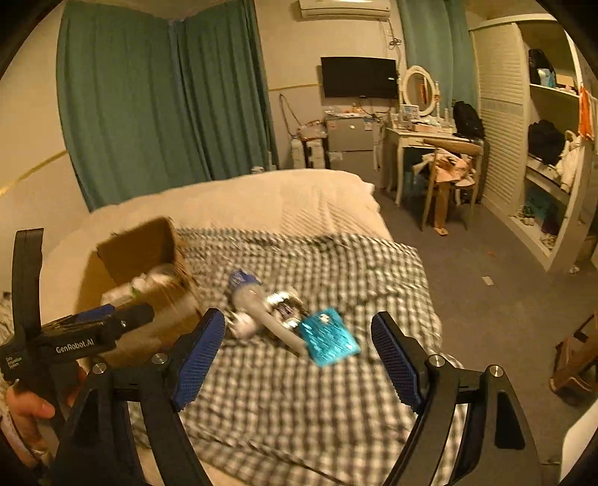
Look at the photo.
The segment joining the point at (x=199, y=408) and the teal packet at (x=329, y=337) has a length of 0.24 m.
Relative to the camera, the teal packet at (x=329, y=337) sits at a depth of 0.35 m.
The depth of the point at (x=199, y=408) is 0.26 m.
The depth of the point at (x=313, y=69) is 1.72 m.
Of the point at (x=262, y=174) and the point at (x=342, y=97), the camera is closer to the point at (x=262, y=174).
